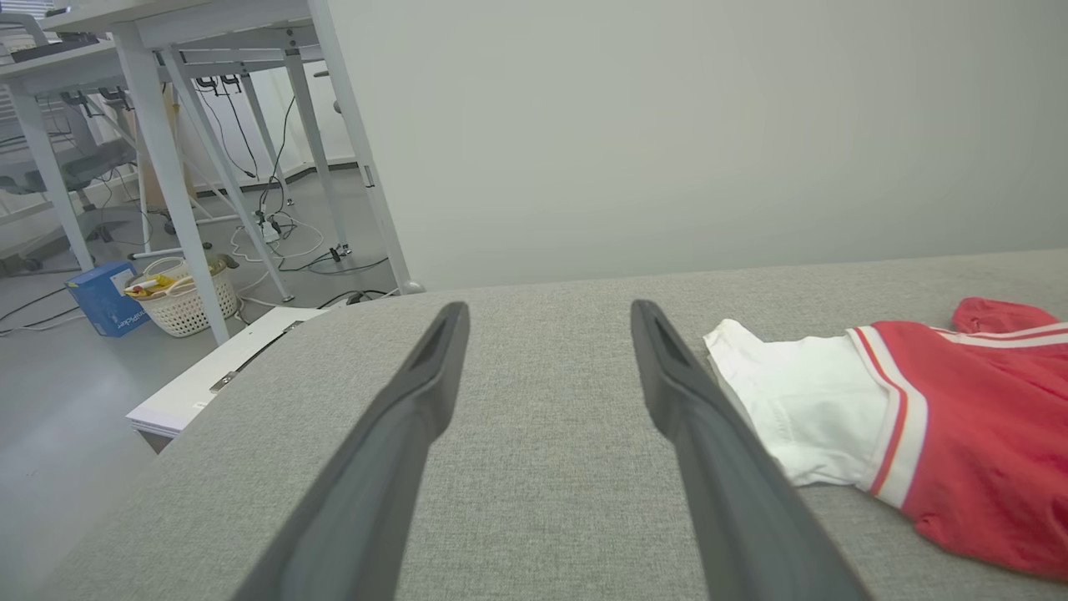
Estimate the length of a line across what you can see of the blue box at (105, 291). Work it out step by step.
Real size ≈ 22.1 cm
Opposite edges: (95, 267), (125, 333)
Apparent size = sqrt((125 - 95)^2 + (333 - 267)^2) = 72 px
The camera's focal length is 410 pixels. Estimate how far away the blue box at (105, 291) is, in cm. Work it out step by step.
Depth = focal length * real size / apparent size = 410 * 22.1 / 72 = 125.8 cm
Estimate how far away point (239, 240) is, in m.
1.886
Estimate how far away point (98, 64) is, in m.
0.933
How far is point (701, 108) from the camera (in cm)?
53.9
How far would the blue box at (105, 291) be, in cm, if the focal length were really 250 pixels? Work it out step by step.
Depth = focal length * real size / apparent size = 250 * 22.1 / 72 = 76.7 cm
